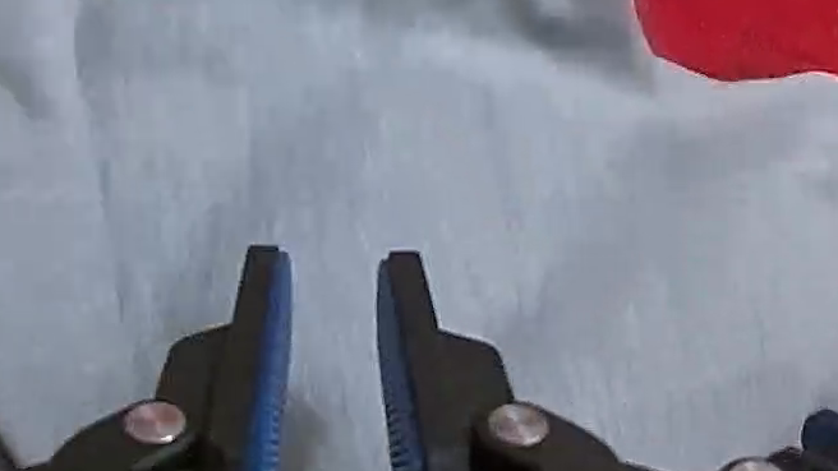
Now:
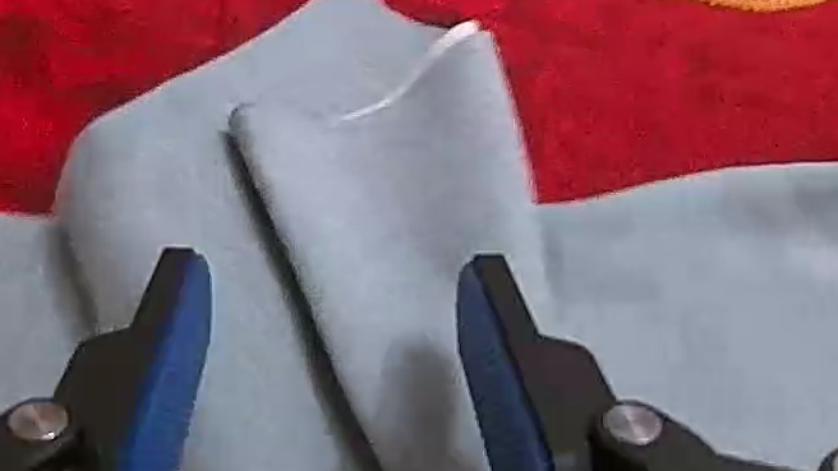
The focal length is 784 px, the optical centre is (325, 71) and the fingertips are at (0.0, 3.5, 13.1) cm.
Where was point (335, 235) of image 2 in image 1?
out of view
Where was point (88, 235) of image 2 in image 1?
out of view
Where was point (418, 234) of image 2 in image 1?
out of view
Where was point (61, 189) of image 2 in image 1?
out of view
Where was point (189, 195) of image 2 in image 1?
out of view
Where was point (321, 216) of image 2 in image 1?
out of view
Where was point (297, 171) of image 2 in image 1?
out of view
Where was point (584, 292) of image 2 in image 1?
[139, 66]
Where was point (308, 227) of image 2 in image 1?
out of view
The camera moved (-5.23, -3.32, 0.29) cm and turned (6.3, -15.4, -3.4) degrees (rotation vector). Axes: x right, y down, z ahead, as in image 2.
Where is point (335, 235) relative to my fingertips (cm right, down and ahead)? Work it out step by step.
Same point in image 1: out of view, so can't triangulate
Depth by eye ≈ 14.4 cm
Right of the camera = (x − centre x) × depth ÷ focal length = (335 − 325) × 14.4 ÷ 784 = 0.2 cm
Down from the camera = (y − centre y) × depth ÷ focal length = (235 − 71) × 14.4 ÷ 784 = 3.0 cm
From the fingertips = (right, down, depth) − fingertips = (0.2, 3.0, 14.4) − (0.0, 3.5, 13.1) = (0.2, -0.5, 1.3) cm
Is that point where the fingertips would close? maybe
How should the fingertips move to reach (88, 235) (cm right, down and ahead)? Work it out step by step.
Same point in image 1: out of view, so can't triangulate
Depth by eye ≈ 13.6 cm
Right of the camera ≈ -4.3 cm
Down from the camera ≈ 3.0 cm
From the fingertips = (right, down, depth) − fingertips = (-4.3, 3.0, 13.6) − (0.0, 3.5, 13.1) = (-4.3, -0.5, 0.5) cm
Is that point where the fingertips would close? maybe
